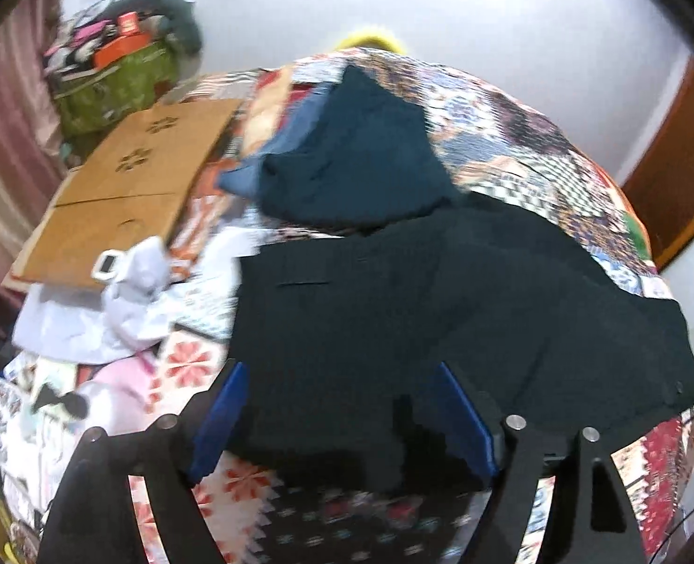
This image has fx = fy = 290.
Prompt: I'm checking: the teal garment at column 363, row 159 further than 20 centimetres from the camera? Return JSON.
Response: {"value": true}

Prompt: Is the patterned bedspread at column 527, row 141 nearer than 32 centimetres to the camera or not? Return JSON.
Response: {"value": false}

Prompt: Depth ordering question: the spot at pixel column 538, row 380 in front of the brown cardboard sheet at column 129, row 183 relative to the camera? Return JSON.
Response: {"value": true}

